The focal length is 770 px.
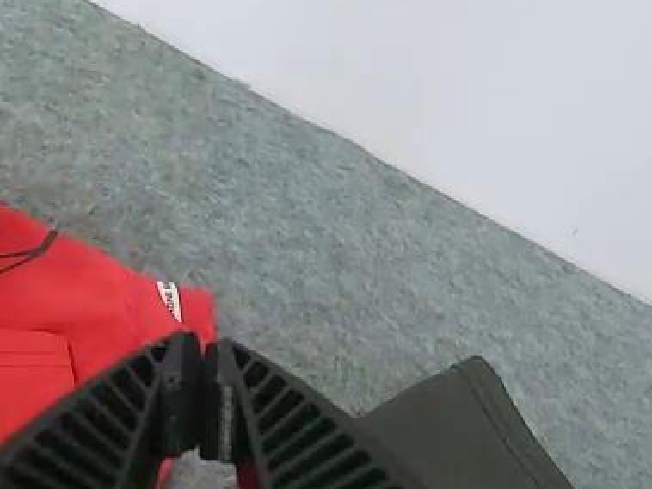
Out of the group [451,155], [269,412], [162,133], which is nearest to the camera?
[269,412]

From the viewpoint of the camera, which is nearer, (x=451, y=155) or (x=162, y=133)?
(x=162, y=133)

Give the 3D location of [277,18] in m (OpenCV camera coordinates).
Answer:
(-0.035, -0.167, 0.566)

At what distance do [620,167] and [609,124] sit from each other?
0.132 ft

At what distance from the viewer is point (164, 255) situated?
43.6 centimetres

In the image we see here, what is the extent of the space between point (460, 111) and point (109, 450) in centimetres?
53.2

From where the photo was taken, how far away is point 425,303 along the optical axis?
53.2 centimetres

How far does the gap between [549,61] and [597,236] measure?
6.58 inches

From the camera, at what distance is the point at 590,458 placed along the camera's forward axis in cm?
51.1

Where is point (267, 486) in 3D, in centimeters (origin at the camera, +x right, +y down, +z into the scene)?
(-0.7, 2.9, 9.6)

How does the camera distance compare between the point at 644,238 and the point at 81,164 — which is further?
the point at 644,238

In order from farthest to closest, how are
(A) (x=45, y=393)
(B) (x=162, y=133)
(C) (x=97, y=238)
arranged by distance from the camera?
(B) (x=162, y=133) > (C) (x=97, y=238) > (A) (x=45, y=393)

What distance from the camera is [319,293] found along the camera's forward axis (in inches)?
18.96

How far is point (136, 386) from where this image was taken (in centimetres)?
11.6

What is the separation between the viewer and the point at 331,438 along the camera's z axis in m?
0.103

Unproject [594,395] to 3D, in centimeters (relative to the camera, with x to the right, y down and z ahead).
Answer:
(18.5, 10.4, 56.0)

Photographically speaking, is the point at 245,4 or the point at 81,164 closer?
the point at 81,164

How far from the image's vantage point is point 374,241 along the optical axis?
0.547 meters

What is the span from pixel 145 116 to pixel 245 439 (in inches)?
17.02

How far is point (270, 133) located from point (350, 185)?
0.071 metres

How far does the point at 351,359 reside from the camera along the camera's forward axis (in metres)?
0.458

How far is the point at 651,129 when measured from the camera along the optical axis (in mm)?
597

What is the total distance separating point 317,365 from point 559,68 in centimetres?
29.3
